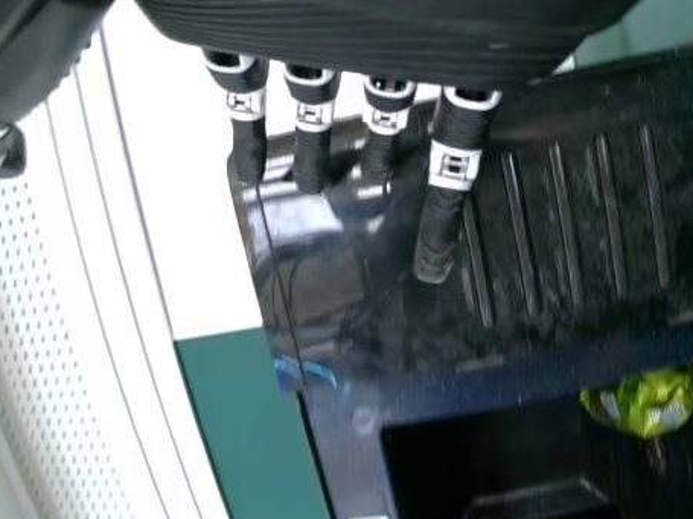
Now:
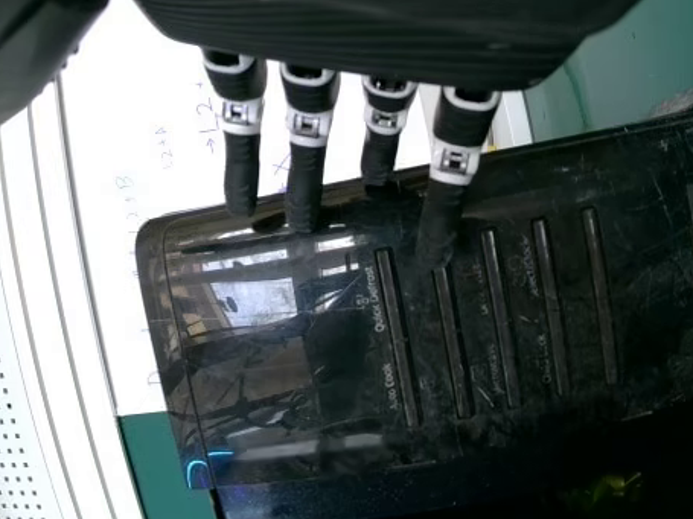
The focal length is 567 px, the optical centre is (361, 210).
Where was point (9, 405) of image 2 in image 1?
[66, 335]
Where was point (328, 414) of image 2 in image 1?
[410, 317]
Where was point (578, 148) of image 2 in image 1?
[632, 70]
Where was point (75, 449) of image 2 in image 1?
[133, 373]
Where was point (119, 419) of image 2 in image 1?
[176, 343]
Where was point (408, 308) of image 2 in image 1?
[483, 216]
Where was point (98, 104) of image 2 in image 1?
[138, 36]
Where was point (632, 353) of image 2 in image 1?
[683, 258]
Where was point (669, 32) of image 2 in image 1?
out of view
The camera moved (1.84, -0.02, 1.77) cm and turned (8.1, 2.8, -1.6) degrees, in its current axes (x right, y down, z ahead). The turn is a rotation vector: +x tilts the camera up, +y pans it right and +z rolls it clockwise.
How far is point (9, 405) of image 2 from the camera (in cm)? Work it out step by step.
In image 1: (66, 335)
Lens distortion: too large to triangulate
Depth by eye: about 62.4 cm
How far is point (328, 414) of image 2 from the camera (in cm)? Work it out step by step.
In image 1: (410, 317)
Lens distortion: too large to triangulate
Depth by eye: about 19.1 cm
